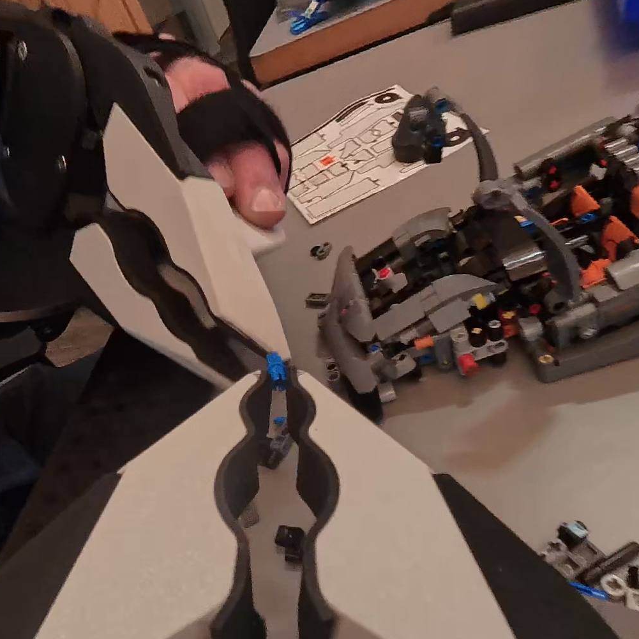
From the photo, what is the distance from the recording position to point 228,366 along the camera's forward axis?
0.586 ft

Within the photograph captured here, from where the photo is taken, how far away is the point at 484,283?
0.24 m

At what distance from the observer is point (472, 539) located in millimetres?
78

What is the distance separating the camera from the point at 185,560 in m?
0.07

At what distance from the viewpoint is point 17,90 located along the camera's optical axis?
0.21m

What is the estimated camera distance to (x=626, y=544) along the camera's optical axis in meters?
0.18

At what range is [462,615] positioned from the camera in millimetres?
64

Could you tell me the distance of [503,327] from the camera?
0.26 meters

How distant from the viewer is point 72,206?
0.683 ft

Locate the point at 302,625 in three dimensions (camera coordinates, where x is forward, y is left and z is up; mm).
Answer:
(70, 2, -47)
